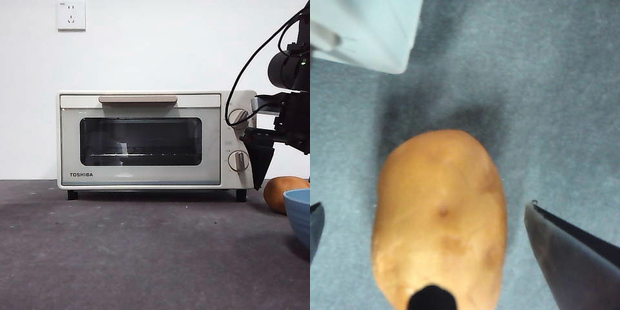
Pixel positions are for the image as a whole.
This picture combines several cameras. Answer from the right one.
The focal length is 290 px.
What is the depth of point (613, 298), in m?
0.081
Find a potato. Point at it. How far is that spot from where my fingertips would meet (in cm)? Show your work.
Where the fingertips would meet: at (427, 210), depth ~ 13.4 cm
Potato: at (439, 220), depth ~ 10.3 cm
Forward = object depth - fingertip depth = 10.3 - 13.4 = -3.1 cm
Right of the fingertips ~ 0.4 cm
Down from the fingertips ~ -0.2 cm
Straight-line distance = sqrt(forward**2 + right**2 + down**2) = sqrt((-3.1)**2 + 0.4**2 + (-0.2)**2) = 3.1 cm
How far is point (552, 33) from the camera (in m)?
0.152
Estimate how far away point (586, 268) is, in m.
0.092
